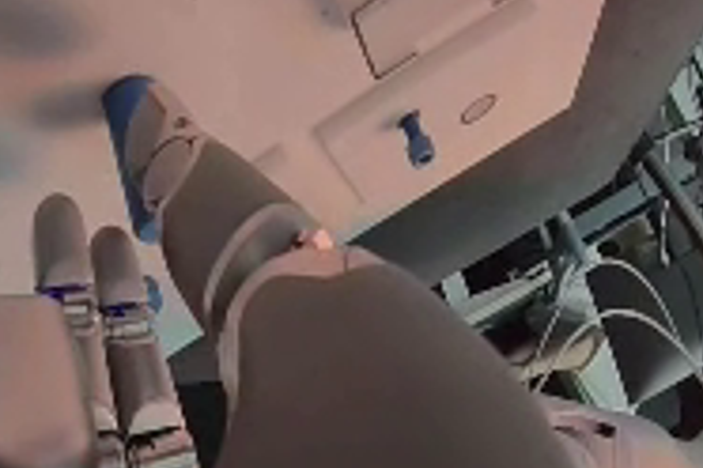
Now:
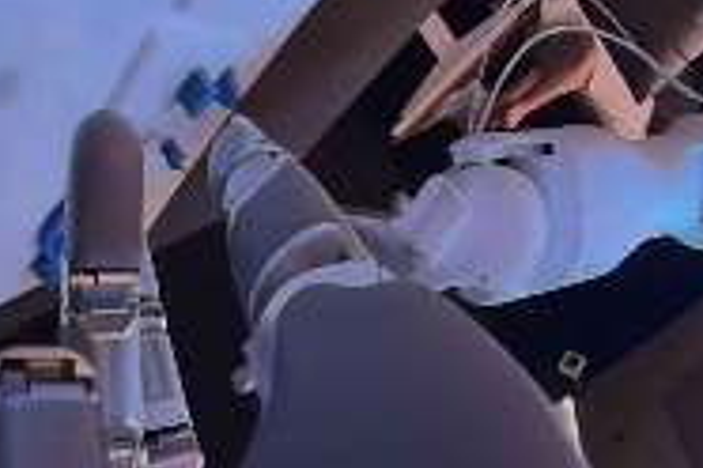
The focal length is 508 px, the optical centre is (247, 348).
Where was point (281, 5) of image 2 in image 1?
[397, 187]
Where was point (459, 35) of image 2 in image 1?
[472, 293]
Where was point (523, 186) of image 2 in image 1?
[584, 460]
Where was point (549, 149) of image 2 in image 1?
[607, 429]
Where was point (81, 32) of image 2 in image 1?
[226, 97]
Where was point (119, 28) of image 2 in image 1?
[259, 119]
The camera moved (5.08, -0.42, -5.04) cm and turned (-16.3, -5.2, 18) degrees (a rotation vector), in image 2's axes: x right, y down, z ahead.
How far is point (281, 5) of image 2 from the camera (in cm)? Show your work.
Same point in image 1: (397, 187)
Lens distortion: too large to triangulate
Depth by eye ≈ 31.4 cm
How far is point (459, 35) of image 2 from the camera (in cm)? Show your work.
Same point in image 1: (472, 293)
Lens distortion: too large to triangulate
Depth by eye ≈ 150.7 cm
